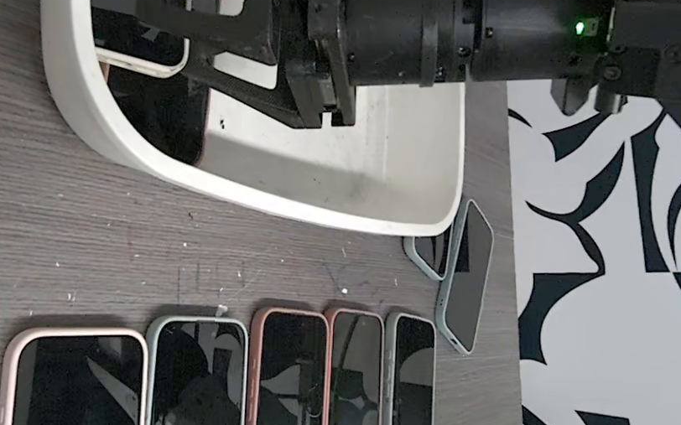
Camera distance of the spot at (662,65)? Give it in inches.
Roughly 8.9 in from the viewpoint.
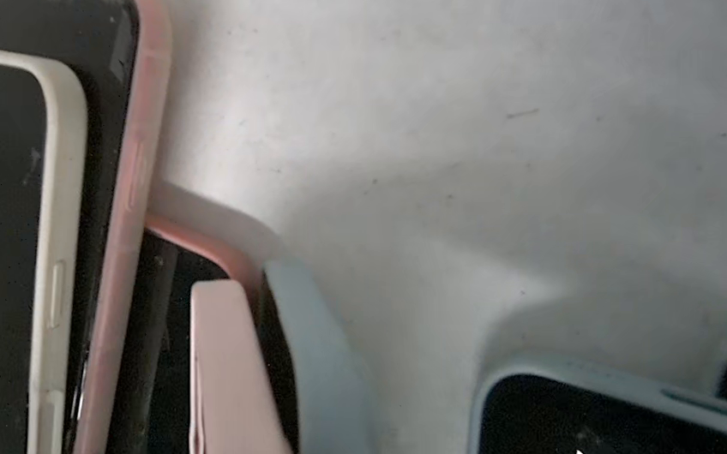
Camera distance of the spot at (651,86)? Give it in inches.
Roughly 4.9 in from the viewpoint.
